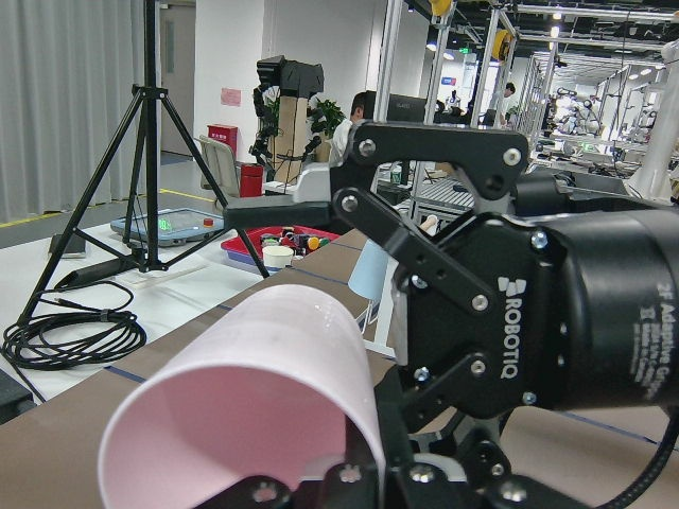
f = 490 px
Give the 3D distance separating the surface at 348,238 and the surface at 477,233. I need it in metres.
1.17 metres.

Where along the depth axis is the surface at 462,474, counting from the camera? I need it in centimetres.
16 centimetres.

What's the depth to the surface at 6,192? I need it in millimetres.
3459 millimetres.

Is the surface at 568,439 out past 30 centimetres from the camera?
Yes.

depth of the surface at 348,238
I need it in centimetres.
134 centimetres.

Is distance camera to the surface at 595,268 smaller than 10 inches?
Yes.

